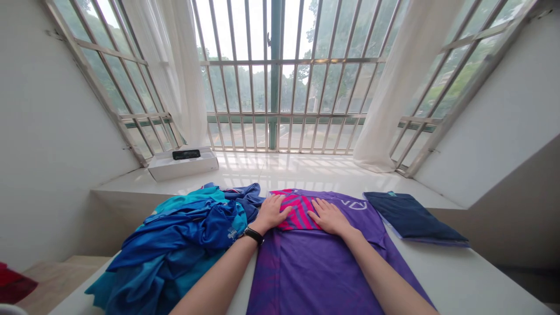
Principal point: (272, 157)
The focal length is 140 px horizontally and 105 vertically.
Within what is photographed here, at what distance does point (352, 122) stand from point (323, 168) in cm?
53.5

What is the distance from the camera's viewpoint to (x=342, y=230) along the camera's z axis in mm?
366

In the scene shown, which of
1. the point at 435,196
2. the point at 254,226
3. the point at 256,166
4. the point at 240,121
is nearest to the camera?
the point at 254,226

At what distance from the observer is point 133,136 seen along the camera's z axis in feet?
2.929

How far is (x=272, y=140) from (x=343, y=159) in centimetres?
63.0

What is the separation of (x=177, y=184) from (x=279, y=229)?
78.4cm

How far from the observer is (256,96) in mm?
1092

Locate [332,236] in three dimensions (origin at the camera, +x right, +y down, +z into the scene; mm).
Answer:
(171, 302, 389)

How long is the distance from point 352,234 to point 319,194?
22.9 cm

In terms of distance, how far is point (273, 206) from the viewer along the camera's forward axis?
438mm

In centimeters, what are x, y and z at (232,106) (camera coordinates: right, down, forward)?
(-30.9, -51.2, 105.2)

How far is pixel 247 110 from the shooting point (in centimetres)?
105.5

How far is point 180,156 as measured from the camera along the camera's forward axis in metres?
0.962

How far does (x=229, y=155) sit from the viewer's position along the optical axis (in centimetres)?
129.8

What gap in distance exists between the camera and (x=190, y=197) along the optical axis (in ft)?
1.507

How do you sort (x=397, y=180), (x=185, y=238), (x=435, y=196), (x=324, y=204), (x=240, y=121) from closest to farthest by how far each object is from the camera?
(x=185, y=238), (x=324, y=204), (x=435, y=196), (x=397, y=180), (x=240, y=121)

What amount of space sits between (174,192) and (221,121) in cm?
76.1

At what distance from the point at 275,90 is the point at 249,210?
1.030 metres

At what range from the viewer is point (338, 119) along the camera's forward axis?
3.465ft

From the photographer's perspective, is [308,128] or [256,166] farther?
[256,166]

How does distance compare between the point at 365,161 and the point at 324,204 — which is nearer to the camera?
the point at 324,204

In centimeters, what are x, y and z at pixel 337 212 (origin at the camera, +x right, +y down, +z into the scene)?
(21.1, 24.2, 44.3)

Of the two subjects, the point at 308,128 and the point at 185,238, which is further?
the point at 308,128
